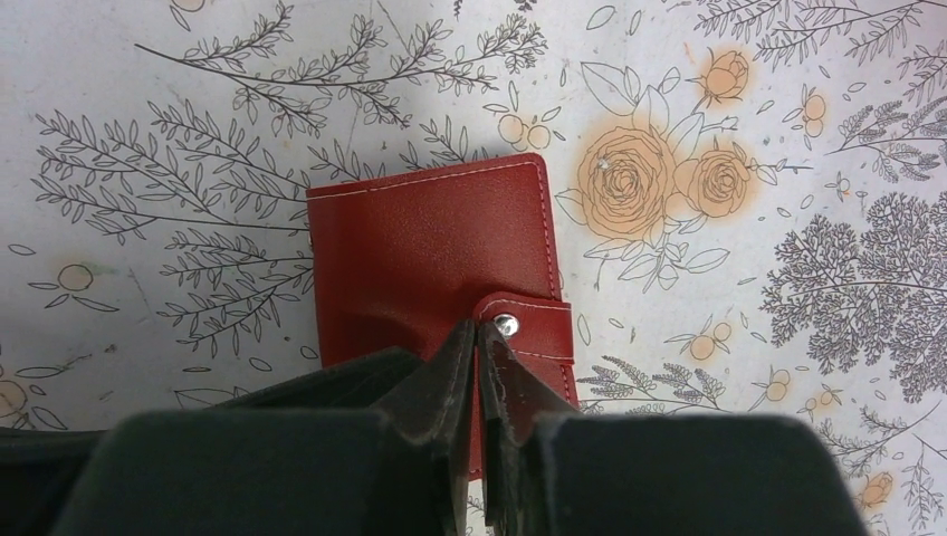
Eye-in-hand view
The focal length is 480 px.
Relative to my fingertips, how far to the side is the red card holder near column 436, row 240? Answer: 1.2 centimeters left
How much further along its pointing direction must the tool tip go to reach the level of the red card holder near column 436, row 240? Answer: 2.4 centimeters
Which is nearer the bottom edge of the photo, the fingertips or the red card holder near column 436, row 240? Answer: the fingertips
